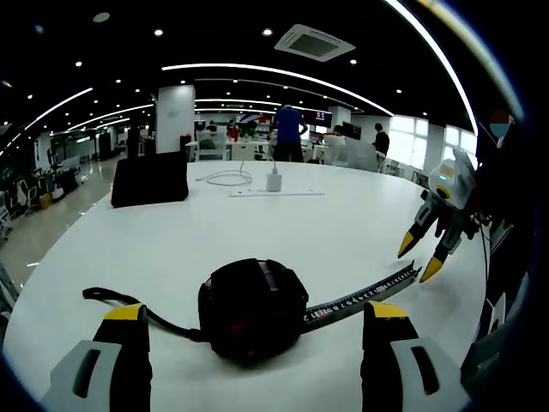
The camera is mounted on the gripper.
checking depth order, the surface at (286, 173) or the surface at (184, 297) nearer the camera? The surface at (184, 297).
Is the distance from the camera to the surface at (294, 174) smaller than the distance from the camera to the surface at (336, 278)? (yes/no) No.
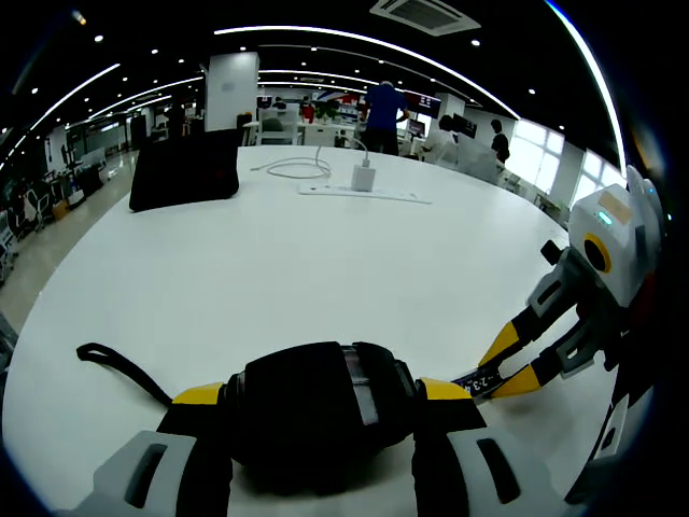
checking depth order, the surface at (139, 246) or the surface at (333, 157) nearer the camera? The surface at (139, 246).
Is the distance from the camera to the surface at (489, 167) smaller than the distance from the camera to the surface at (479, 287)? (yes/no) No.
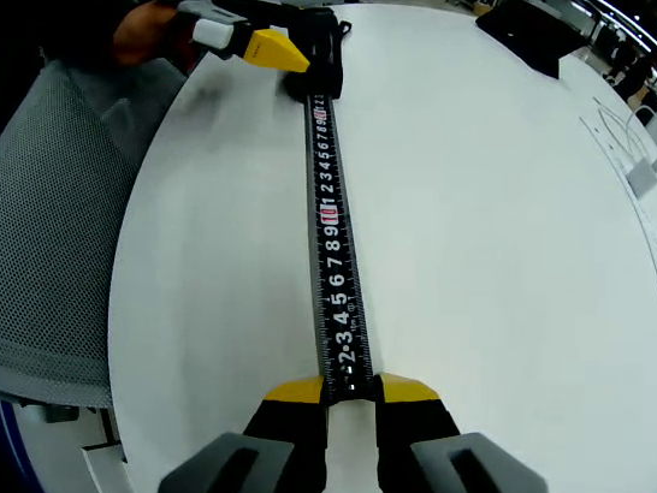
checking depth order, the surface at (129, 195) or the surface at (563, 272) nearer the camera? The surface at (563, 272).
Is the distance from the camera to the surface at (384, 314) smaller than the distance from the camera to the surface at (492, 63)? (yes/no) Yes.
